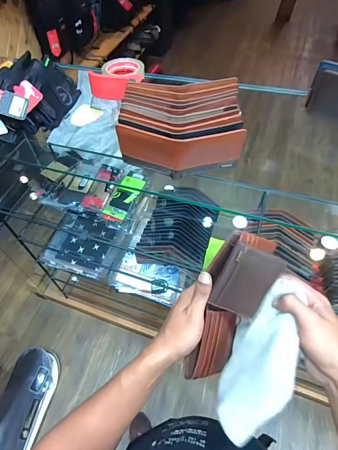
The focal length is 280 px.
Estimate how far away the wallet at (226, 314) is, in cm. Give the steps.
Edges: (271, 240), (185, 378)
True size: about 23.0 cm
Size in the image = sqrt((271 - 185)^2 + (378 - 240)^2) = 163 px
Depth = focal length * true size / size in the image = 280 * 23.0 / 163 = 39.5 cm
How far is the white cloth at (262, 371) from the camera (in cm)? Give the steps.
Edges: (295, 277), (235, 445)
True size: about 21.8 cm
Size in the image = sqrt((295 - 235)^2 + (445 - 277)^2) = 178 px
Depth = focal length * true size / size in the image = 280 * 21.8 / 178 = 34.3 cm
